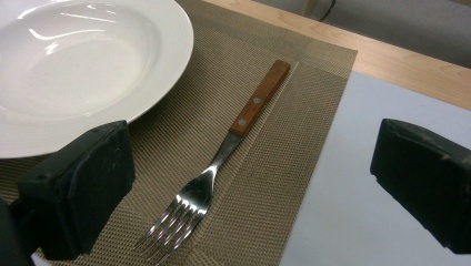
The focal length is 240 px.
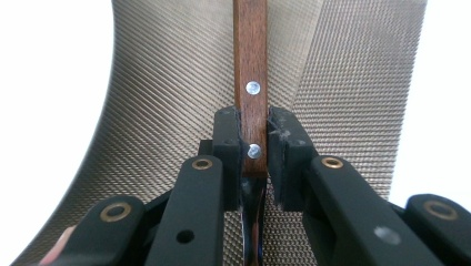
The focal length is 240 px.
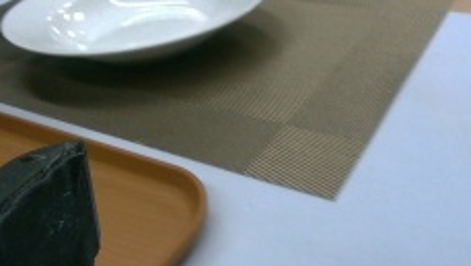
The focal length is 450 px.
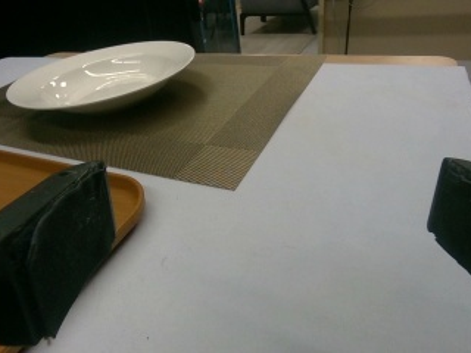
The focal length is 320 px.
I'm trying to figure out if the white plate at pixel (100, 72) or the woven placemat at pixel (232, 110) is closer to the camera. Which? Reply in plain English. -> Pretty sure it's the woven placemat.
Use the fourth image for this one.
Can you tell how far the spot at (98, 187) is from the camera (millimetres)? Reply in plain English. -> Maybe 82 mm.
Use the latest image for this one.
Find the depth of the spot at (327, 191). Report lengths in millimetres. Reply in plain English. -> I'd estimate 209 mm.
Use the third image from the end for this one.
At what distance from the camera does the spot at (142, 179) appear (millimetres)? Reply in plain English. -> The depth is 124 mm.
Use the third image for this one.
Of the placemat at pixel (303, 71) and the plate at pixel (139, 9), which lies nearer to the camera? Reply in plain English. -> The placemat is nearer.
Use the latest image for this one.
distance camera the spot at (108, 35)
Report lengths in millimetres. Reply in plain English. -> Estimated at 1238 mm.
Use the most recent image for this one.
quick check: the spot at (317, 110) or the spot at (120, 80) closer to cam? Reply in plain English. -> Closer: the spot at (317, 110)
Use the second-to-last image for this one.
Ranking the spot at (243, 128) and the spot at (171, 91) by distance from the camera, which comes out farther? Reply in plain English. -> The farther one is the spot at (171, 91).
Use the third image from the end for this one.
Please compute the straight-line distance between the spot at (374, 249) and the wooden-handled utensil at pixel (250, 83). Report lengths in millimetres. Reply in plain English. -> approx 67 mm
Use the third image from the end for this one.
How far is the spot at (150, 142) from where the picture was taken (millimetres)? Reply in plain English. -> I'd say 128 mm.
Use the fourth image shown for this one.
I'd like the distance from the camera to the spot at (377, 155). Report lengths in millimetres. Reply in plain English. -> Roughly 234 mm from the viewpoint.
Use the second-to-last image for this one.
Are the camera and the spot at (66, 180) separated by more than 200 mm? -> no
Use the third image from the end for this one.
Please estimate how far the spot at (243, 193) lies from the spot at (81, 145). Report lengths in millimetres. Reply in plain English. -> Roughly 65 mm.
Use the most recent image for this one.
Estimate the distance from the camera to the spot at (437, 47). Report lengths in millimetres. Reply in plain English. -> 1271 mm from the camera.
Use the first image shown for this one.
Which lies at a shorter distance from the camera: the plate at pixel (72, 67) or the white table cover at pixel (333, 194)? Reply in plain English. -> The white table cover, by the look of it.
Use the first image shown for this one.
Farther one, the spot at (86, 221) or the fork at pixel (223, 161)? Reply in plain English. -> The fork at pixel (223, 161) lies farther out.
